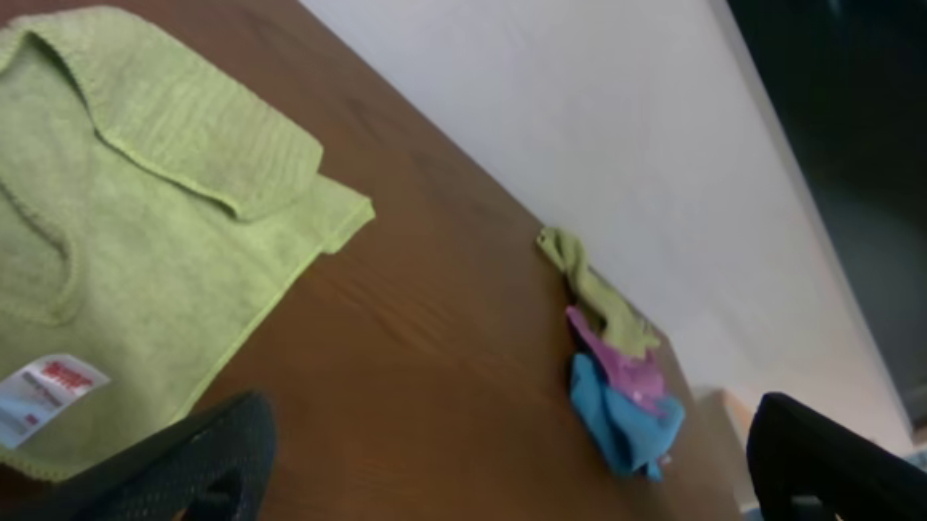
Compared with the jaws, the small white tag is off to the left.
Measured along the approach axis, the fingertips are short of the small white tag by 0.073 m.
